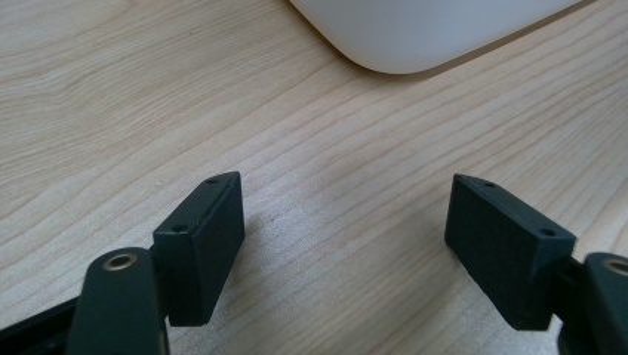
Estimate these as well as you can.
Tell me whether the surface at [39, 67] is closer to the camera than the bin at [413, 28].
no
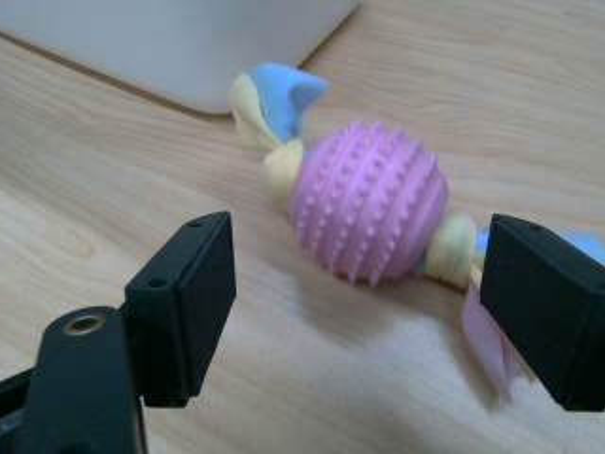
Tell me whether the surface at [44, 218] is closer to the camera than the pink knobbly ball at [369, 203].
no
